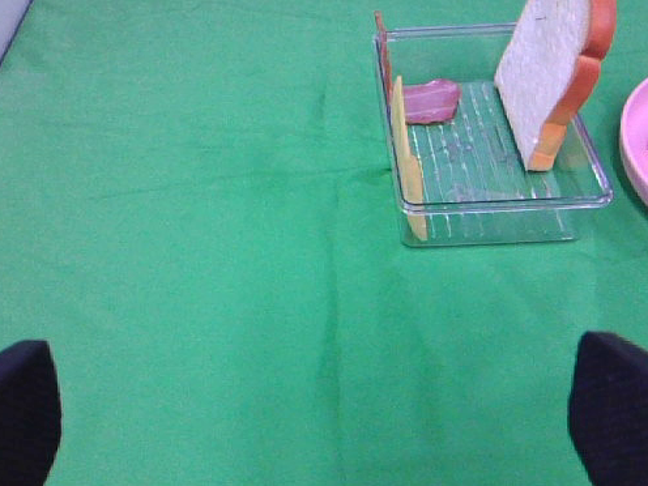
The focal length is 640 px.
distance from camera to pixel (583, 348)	11.9cm.
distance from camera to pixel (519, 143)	48.5cm.
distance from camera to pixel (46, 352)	11.7cm.
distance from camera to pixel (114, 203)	46.9cm.
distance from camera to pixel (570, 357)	39.2cm.
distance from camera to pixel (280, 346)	39.8cm.
